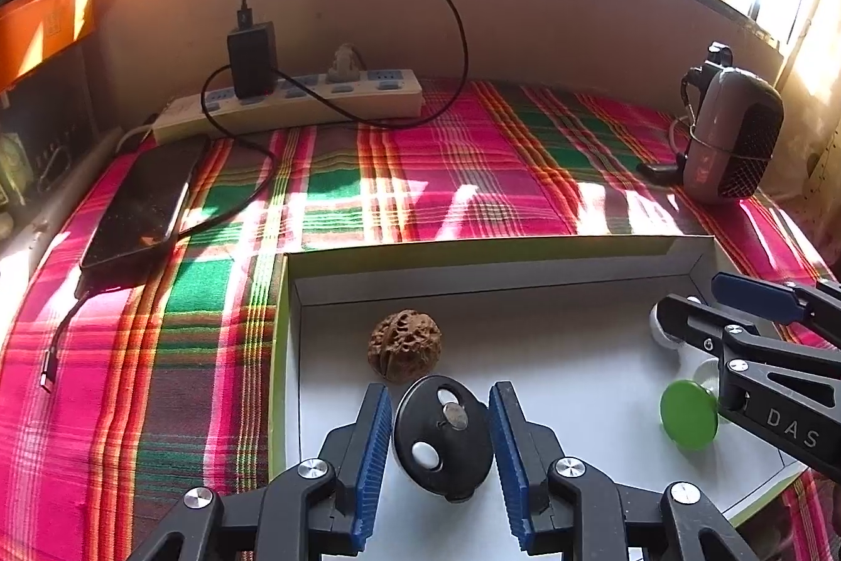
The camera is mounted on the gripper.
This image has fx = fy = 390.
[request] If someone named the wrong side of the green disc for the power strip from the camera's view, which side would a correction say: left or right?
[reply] left
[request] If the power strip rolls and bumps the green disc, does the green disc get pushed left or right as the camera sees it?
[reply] right
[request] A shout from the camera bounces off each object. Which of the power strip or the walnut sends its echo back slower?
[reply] the power strip
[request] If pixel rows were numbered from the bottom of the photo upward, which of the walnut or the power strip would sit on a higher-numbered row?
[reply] the power strip
